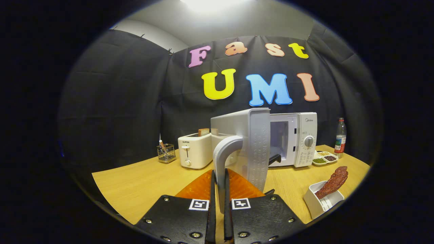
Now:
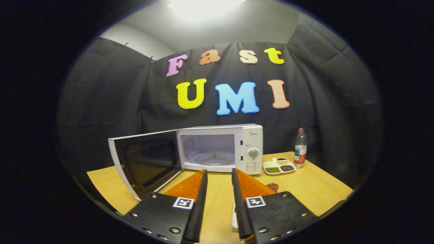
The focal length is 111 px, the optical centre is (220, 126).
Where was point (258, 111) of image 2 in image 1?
[291, 103]
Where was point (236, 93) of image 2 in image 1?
[268, 83]
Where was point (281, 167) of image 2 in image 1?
[325, 158]
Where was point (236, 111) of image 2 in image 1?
[269, 102]
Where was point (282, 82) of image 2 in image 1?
[310, 75]
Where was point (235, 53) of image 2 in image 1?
[261, 46]
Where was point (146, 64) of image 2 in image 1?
[165, 56]
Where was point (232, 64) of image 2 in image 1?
[260, 56]
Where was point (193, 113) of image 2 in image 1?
[220, 104]
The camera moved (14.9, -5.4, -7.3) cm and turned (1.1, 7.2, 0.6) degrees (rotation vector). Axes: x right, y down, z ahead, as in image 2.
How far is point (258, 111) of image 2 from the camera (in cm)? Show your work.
In image 1: (291, 103)
Lens distortion: too large to triangulate
Depth ≈ 85.7 cm
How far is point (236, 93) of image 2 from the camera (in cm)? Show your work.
In image 1: (268, 83)
Lens distortion: too large to triangulate
Depth ≈ 90.2 cm
